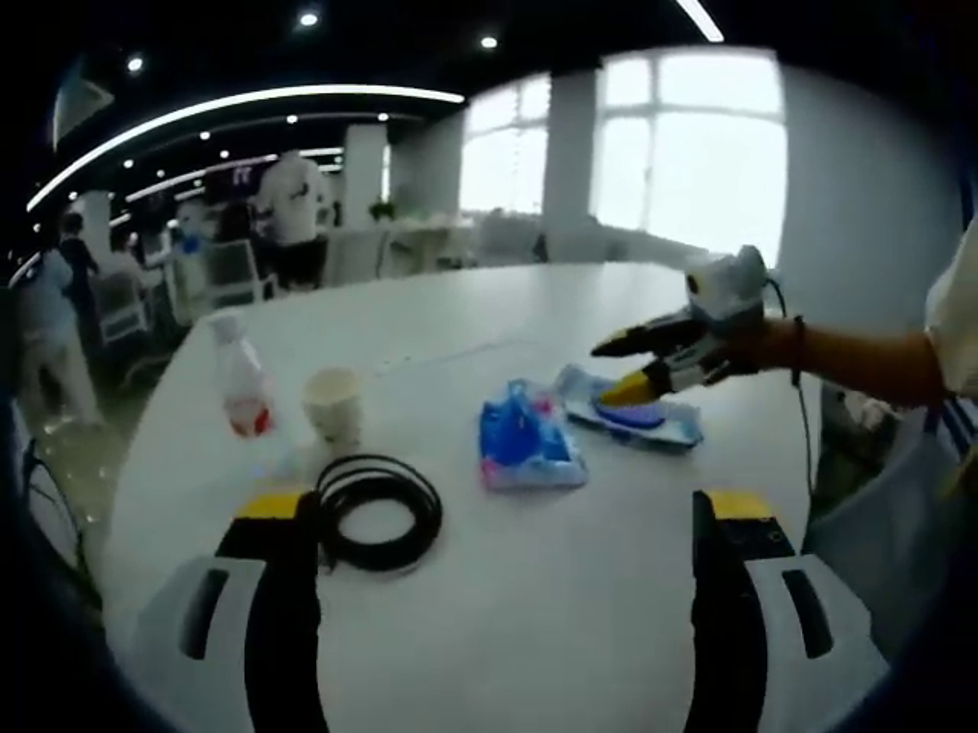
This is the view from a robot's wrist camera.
Width-wise, the blue tissue packet comes in at 0.102 metres.
Of the blue tissue packet and the paper cup, the one sitting further away is the blue tissue packet.
In the real scene, the paper cup at (333, 408) and the wet-wipe pack at (642, 420) are separated by 0.349 metres, point to point.
